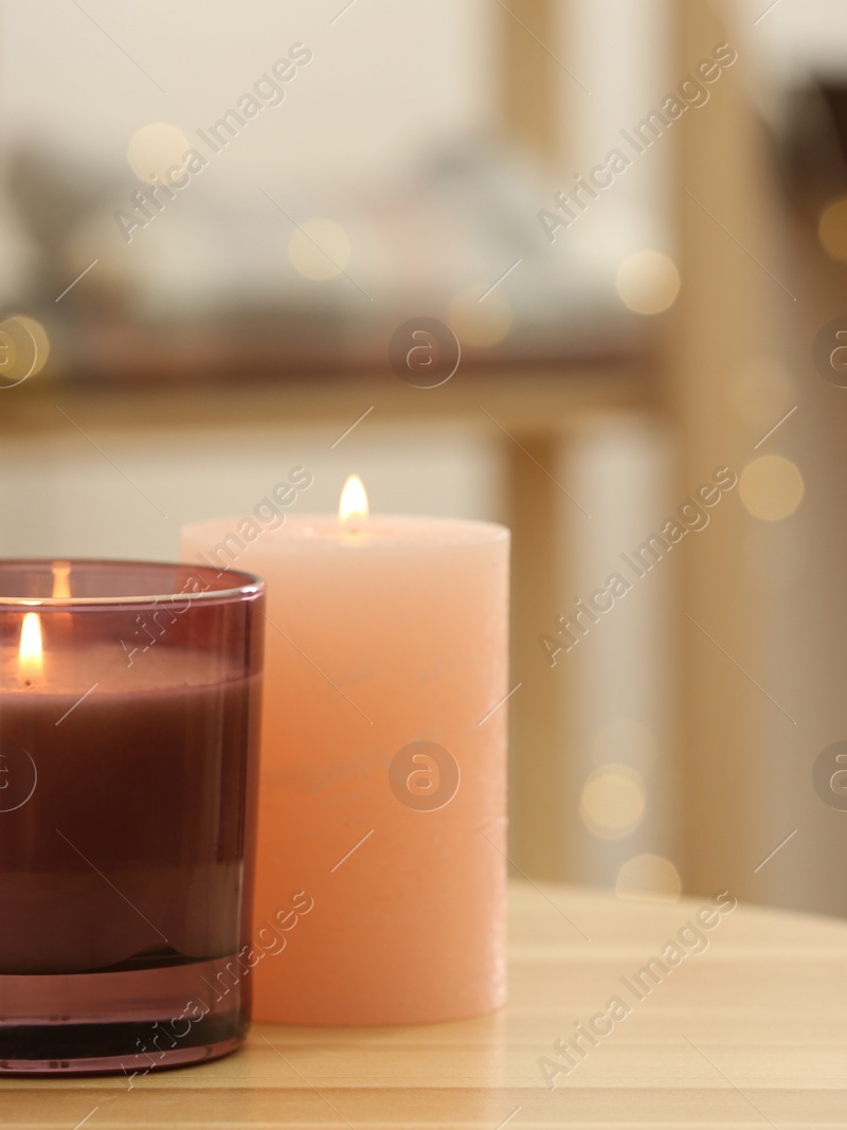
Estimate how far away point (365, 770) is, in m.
1.198
